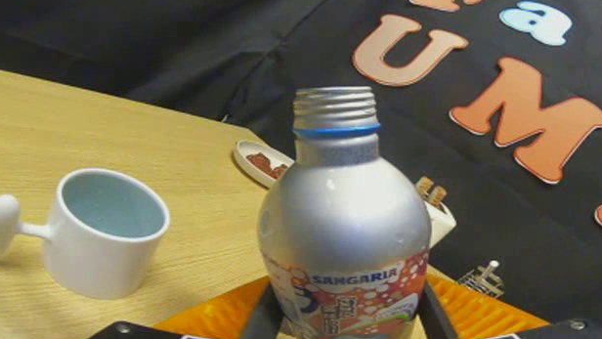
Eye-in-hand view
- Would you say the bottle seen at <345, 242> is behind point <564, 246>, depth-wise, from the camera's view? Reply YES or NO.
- NO
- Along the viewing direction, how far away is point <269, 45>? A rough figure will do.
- 94cm
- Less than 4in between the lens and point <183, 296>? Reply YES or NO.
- NO
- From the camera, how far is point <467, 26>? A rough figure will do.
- 77cm
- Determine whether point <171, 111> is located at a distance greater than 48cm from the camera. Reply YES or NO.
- YES
